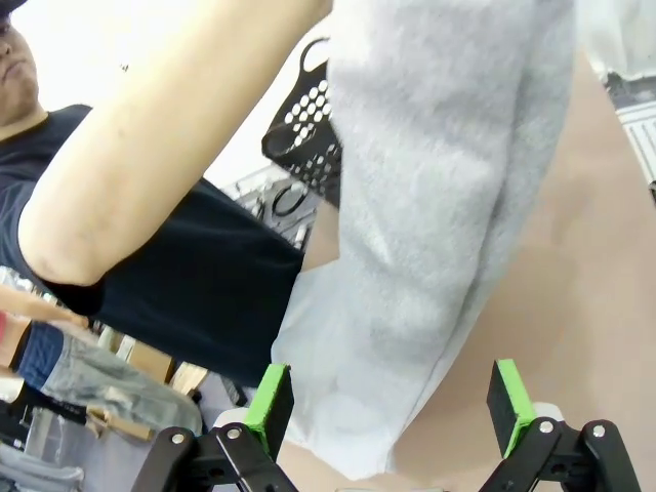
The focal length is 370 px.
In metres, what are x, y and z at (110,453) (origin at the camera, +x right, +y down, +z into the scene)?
(-1.748, 1.631, 2.312)

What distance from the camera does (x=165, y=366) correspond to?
253.1 cm

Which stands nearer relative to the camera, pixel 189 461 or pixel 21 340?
pixel 189 461

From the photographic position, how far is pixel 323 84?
2.160 feet

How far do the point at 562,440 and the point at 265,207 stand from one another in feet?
9.003

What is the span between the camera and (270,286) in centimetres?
63.4

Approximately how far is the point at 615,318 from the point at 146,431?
2640 millimetres

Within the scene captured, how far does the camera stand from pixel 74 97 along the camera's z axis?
7.409 feet

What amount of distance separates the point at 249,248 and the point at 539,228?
450 millimetres

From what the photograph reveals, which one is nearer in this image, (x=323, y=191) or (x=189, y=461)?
(x=189, y=461)

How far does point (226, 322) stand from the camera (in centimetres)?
58.2

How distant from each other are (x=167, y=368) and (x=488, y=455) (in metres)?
2.694

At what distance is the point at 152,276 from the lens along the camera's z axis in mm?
500

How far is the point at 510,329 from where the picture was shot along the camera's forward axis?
39.1 cm

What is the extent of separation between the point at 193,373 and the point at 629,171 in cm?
257.9

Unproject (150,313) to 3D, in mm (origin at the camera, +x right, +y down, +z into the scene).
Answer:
(-269, 94, 516)

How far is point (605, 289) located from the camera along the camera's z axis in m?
0.336

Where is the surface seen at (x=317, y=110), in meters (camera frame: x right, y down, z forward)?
(-0.019, -0.272, 0.681)

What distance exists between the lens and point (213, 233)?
567 mm

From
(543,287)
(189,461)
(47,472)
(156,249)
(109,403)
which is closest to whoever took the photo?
(189,461)

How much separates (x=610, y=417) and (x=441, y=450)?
19.2 cm

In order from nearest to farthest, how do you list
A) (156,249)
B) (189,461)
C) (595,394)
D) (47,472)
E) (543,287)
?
(189,461)
(595,394)
(543,287)
(156,249)
(47,472)
